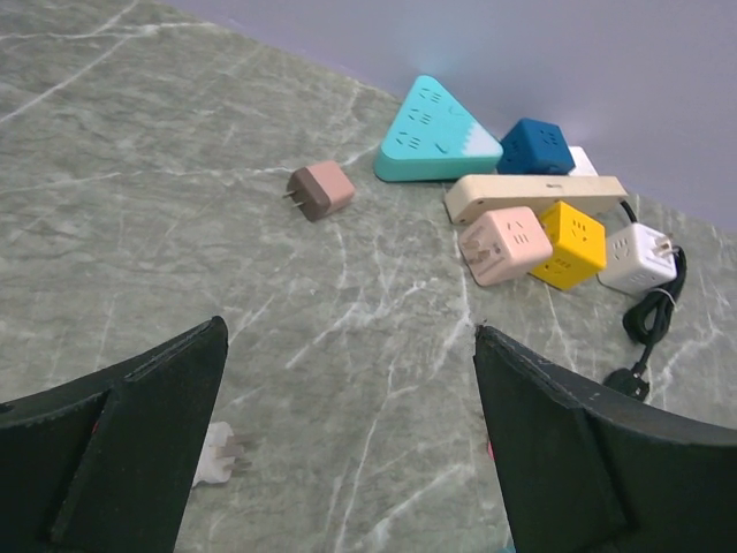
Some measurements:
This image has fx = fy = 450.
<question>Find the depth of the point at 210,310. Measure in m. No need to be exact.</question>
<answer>0.33 metres from the camera.</answer>
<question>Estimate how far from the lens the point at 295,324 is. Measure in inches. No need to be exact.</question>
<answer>Roughly 14 inches from the viewpoint.</answer>
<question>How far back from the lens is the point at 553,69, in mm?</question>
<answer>487 millimetres, roughly.</answer>
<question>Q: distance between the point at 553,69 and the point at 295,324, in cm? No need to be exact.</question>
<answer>Roughly 39 centimetres in a straight line.</answer>
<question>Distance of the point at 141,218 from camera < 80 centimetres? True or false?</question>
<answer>true</answer>
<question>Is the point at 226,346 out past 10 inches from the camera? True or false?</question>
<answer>false</answer>
